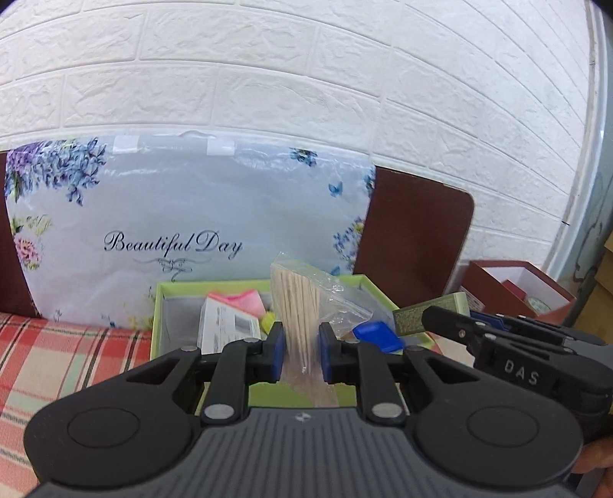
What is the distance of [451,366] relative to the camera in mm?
79

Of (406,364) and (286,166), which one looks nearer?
(406,364)

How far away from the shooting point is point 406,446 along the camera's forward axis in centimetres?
4.8

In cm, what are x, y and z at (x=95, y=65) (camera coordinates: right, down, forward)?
(-23.5, -22.0, 19.8)

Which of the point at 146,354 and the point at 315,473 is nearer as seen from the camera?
the point at 315,473

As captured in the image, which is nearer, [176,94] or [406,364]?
[406,364]

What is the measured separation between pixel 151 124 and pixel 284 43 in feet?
0.572

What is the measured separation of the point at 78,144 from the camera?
223mm

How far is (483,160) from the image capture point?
39.6cm

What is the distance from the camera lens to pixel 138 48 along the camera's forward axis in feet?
0.684

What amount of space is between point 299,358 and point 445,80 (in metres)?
0.411

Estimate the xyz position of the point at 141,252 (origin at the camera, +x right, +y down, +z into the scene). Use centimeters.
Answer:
(-19.2, -0.8, 30.1)

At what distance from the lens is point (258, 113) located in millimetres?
288

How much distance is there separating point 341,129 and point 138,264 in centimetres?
29.8

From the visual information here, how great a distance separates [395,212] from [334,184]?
102 mm

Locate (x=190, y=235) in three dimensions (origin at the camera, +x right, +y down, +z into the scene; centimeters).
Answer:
(-12.9, -2.8, 30.9)

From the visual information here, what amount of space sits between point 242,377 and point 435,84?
422 millimetres

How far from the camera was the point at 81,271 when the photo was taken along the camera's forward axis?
286 mm

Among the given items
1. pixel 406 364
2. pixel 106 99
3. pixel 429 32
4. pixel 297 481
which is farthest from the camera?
pixel 429 32

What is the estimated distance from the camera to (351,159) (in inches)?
12.91

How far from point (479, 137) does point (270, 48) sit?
0.351m

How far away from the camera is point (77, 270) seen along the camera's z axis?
0.283m

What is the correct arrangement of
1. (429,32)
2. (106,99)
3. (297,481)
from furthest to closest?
(429,32)
(106,99)
(297,481)
